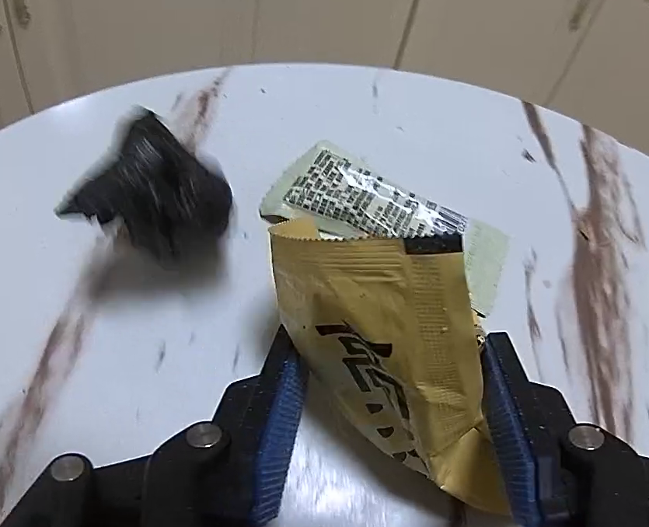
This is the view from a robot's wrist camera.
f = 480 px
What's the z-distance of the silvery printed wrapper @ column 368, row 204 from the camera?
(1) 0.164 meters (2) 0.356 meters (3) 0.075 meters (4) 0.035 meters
1
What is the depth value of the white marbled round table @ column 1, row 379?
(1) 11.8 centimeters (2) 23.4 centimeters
1
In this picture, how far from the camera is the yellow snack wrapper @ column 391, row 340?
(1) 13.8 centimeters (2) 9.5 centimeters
2
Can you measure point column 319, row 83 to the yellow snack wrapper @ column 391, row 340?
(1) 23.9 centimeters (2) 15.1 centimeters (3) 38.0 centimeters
2
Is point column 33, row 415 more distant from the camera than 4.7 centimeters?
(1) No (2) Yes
2
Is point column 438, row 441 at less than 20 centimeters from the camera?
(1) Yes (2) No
1
